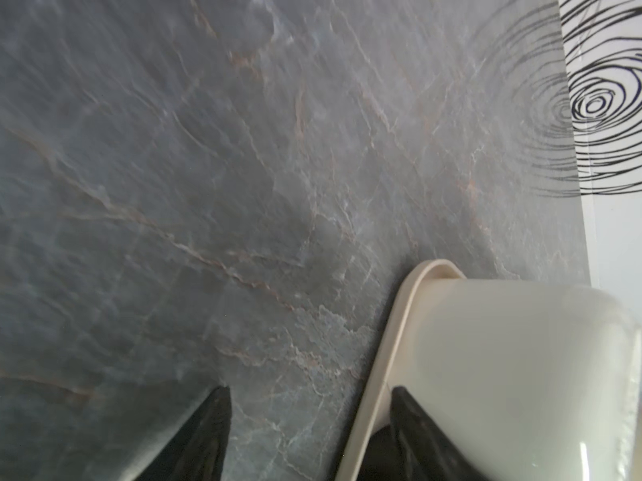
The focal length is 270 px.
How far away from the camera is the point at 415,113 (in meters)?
0.17

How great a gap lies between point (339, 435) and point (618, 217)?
60.7 centimetres

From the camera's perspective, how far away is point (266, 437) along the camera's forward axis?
0.11 metres

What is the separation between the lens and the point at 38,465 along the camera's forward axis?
7.0 cm

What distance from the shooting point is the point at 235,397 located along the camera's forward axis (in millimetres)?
104

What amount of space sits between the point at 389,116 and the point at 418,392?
0.14m

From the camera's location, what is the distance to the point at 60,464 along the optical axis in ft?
0.24

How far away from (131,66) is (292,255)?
0.08 m

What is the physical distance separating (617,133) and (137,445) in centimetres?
61.8

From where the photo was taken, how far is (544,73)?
0.31 metres

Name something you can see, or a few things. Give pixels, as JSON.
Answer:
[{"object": "mouth-down white mug", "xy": [512, 366]}]

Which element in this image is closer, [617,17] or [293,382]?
[293,382]

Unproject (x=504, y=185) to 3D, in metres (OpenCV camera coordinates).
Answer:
(0.169, -0.047, 0.255)

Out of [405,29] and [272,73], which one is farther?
[405,29]

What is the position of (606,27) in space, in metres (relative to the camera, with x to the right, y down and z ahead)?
(0.350, -0.245, 0.349)

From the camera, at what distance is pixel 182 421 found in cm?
9.2

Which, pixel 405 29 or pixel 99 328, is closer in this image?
pixel 99 328

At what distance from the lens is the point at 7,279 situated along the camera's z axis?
2.59 inches
